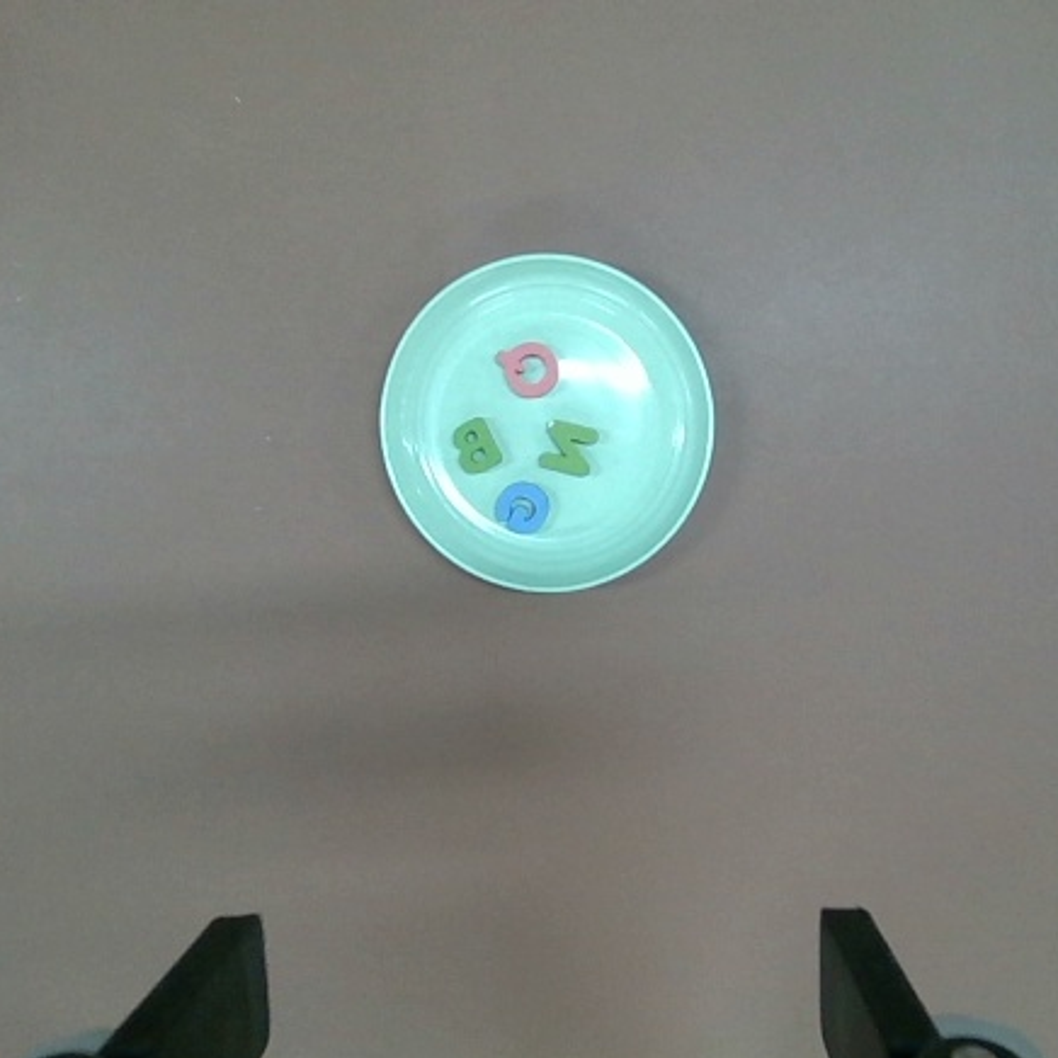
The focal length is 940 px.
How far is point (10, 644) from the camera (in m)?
0.615
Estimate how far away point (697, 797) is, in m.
0.617
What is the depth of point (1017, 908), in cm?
62.3
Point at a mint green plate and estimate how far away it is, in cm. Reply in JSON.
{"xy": [547, 479], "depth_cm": 58.2}
